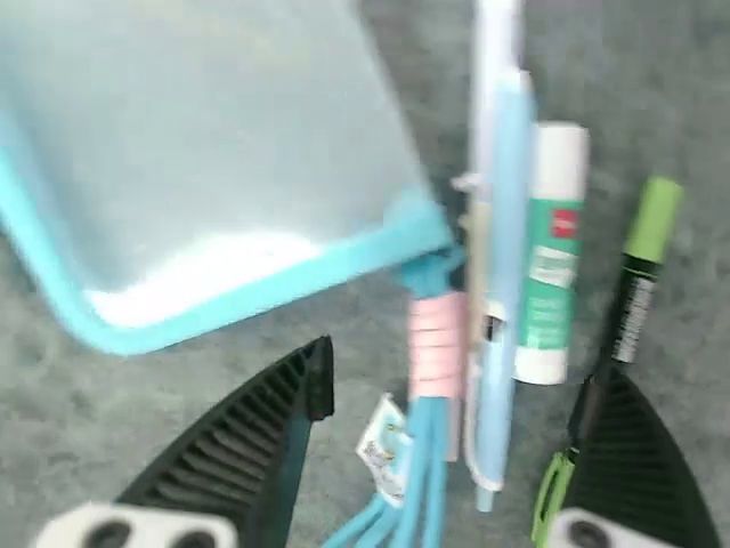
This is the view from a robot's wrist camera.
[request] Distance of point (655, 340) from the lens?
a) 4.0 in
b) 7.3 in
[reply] b
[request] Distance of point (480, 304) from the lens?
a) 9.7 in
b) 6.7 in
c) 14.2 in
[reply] b
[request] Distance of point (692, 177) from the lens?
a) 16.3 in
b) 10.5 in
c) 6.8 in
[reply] c
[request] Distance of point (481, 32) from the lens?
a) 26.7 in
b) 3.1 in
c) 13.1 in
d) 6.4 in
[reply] d
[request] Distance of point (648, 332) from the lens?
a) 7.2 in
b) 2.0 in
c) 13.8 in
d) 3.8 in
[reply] a
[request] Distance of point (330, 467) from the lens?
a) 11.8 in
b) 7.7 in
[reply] b
